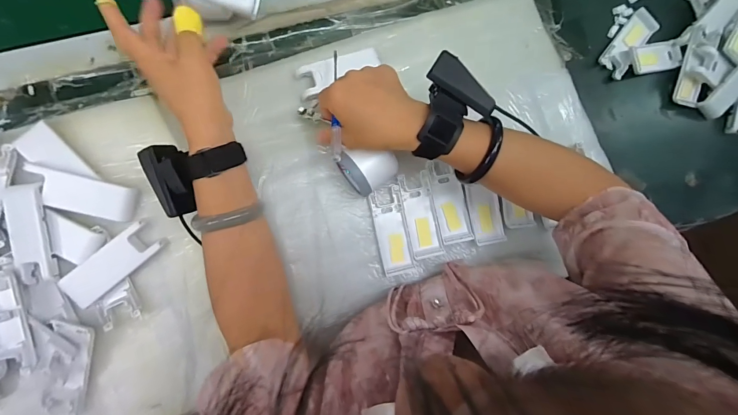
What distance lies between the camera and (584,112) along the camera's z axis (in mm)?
455

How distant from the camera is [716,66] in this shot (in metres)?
0.467

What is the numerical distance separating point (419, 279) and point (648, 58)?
1.498 ft

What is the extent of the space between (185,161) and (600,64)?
0.543 meters

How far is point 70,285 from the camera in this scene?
0.354m

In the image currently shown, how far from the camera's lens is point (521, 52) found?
1.478ft

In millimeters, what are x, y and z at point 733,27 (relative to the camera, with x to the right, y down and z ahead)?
(495, -244, 463)

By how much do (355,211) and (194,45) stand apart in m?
0.234

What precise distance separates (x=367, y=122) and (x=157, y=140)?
0.255 m

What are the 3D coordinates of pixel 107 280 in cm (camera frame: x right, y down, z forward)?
(-27.7, 7.7, 36.0)

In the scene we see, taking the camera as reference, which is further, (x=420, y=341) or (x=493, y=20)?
(x=493, y=20)

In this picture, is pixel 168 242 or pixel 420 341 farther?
pixel 168 242

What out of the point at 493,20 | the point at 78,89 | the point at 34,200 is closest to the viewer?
the point at 34,200

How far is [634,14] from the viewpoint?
0.480 m

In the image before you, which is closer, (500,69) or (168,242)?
(168,242)

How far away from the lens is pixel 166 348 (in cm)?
37.5

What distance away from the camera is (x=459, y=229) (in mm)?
431

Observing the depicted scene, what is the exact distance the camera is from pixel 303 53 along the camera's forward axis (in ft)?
1.372

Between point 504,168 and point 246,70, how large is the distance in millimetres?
318

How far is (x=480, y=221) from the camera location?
1.407ft

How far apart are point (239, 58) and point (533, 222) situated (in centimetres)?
41.8

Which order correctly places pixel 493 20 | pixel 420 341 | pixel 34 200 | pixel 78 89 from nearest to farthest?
1. pixel 420 341
2. pixel 34 200
3. pixel 78 89
4. pixel 493 20

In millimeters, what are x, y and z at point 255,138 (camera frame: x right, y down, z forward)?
(-136, -83, 408)
